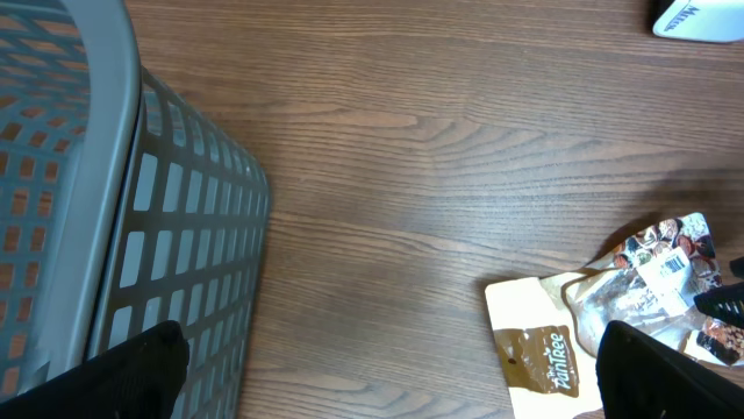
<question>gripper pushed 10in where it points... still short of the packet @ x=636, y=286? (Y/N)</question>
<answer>N</answer>
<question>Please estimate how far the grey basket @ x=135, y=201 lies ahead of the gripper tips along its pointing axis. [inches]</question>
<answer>The grey basket @ x=135, y=201: 3.1in.</answer>
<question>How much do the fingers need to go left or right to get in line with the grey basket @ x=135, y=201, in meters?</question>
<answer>Just about 0.105m to the left.</answer>
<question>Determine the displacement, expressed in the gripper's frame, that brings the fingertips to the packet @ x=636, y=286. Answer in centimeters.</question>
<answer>Shift 23.7cm to the right, 13.7cm down and 20.2cm forward.</answer>
